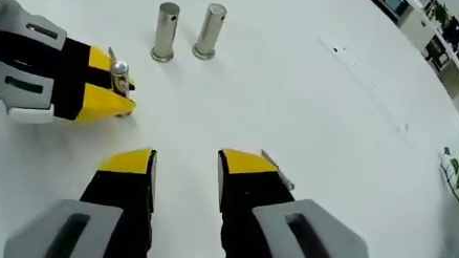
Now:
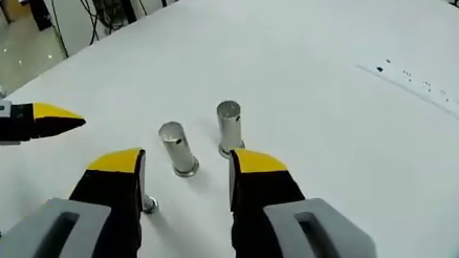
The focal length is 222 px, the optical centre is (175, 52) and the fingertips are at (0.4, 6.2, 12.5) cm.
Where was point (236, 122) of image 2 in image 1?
[220, 21]
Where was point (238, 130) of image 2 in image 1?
[216, 34]
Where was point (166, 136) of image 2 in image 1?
[164, 12]
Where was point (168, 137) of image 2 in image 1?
[165, 13]
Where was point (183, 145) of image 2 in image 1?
[174, 25]
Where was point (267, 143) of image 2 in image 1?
[234, 67]
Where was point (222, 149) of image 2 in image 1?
[196, 50]
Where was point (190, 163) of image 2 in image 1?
[167, 51]
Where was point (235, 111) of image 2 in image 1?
[222, 12]
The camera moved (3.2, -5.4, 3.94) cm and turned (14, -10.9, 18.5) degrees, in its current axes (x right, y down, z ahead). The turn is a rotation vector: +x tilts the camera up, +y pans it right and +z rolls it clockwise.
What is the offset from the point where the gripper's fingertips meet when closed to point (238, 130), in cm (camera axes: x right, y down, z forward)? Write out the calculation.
Same point in image 1: (216, 34)
Lens distortion: too large to triangulate
Estimated depth ≈ 17.5 cm
Right of the camera ≈ 5.3 cm
Down from the camera ≈ 6.6 cm
Offset = (right, down, depth) − fingertips = (5.3, 6.6, 17.5) − (0.4, 6.2, 12.5) = (4.9, 0.4, 5.0) cm
Between the fingers? no
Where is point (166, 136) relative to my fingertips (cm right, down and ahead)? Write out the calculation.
Same point in image 1: (164, 12)
Lens distortion: too large to triangulate
Estimated depth ≈ 16.0 cm
Right of the camera ≈ -0.7 cm
Down from the camera ≈ 6.4 cm
Offset = (right, down, depth) − fingertips = (-0.7, 6.4, 16.0) − (0.4, 6.2, 12.5) = (-1.1, 0.2, 3.5) cm
Between the fingers? no
